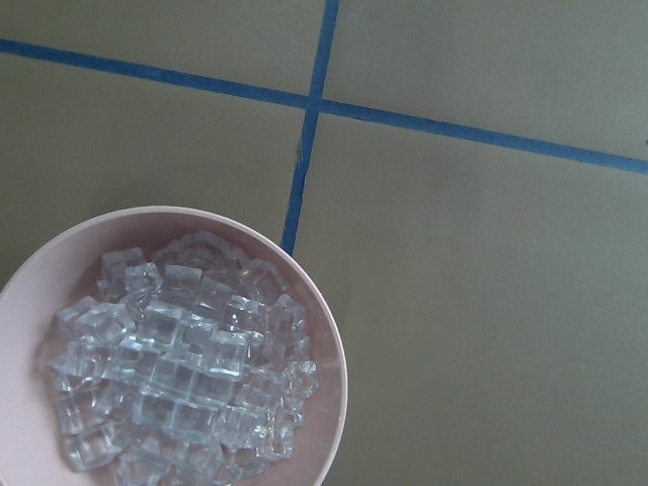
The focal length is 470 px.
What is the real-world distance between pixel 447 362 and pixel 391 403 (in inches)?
2.08

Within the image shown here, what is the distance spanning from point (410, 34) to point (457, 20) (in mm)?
38

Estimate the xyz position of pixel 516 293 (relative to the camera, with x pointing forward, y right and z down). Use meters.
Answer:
(0.362, 0.148, 0.040)

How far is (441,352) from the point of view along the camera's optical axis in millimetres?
360

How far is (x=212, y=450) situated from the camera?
0.970 ft

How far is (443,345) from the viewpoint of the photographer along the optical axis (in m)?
0.360

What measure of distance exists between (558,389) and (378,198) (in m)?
0.204

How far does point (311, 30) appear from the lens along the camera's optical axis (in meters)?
0.355

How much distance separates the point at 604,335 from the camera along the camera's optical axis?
365 millimetres

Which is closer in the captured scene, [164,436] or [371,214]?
[164,436]

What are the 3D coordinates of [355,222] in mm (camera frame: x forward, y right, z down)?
(357, 23, -15)

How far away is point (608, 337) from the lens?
14.38 inches

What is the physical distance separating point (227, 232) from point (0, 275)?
19.4 cm

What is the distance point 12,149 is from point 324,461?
312mm

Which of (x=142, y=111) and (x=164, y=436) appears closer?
(x=164, y=436)

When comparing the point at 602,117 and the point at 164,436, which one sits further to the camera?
the point at 602,117

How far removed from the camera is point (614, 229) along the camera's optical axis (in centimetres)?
36.5

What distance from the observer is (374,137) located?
1.171ft

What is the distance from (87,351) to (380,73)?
28.0cm

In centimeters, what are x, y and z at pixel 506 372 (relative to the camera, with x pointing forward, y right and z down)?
(36.2, 14.0, 10.1)

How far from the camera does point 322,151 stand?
0.355 m
